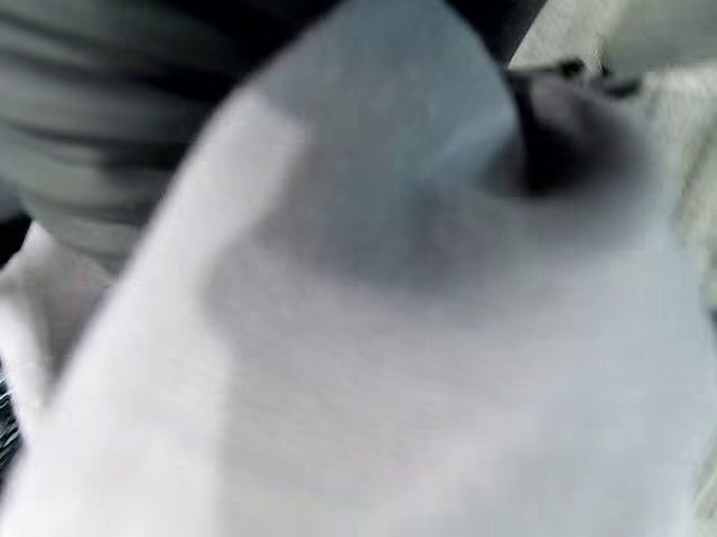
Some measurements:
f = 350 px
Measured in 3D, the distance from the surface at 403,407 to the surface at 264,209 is 51 mm.
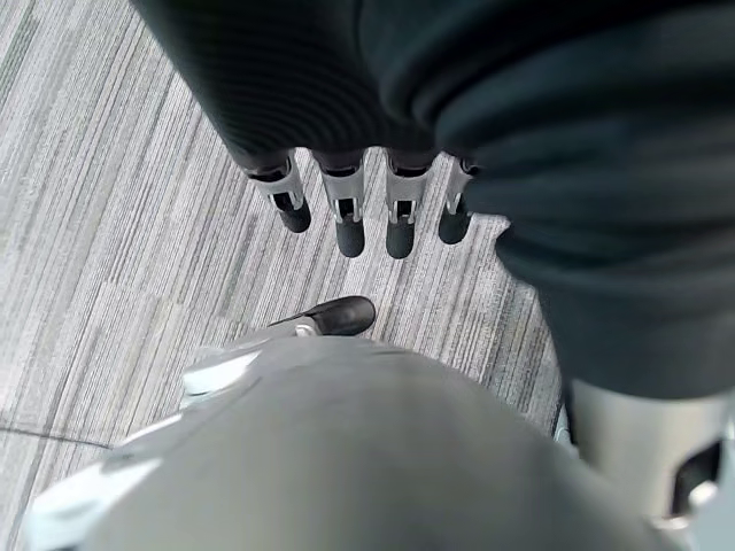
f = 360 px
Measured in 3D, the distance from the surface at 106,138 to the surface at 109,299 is 240 mm.
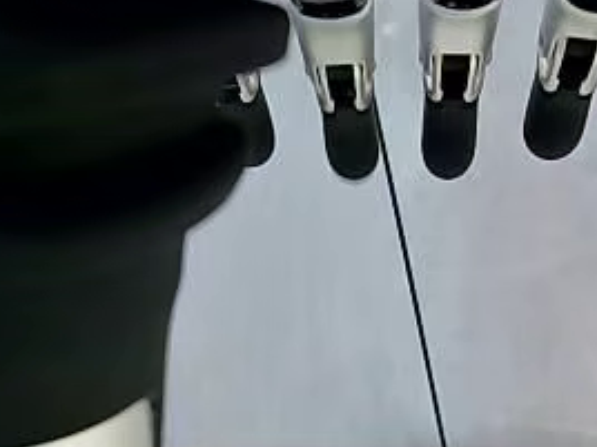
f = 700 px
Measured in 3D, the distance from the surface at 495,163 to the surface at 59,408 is 470 mm.
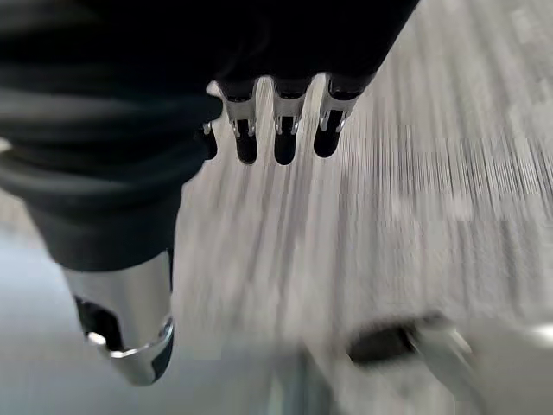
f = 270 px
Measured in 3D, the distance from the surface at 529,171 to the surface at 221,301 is 673 mm.
